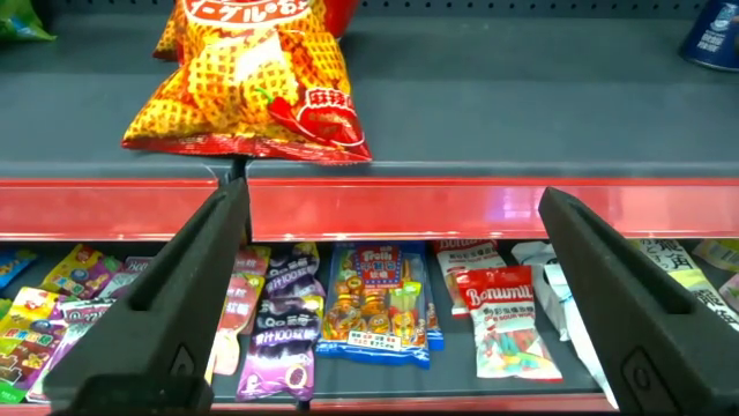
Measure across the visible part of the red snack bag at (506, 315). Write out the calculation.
Real size ~ 16.7 cm
Edges: (496, 268), (519, 377)
Apparent size = sqrt((519 - 496)**2 + (377 - 268)**2) = 111 px
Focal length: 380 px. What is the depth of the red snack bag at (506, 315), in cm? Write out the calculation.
Depth = focal length * real size / apparent size = 380 * 16.7 / 111 = 57.2 cm
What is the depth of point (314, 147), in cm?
23.3
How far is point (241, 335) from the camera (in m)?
0.56
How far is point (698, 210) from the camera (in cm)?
25.2
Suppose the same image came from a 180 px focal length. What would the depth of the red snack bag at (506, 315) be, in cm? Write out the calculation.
Depth = focal length * real size / apparent size = 180 * 16.7 / 111 = 27.1 cm
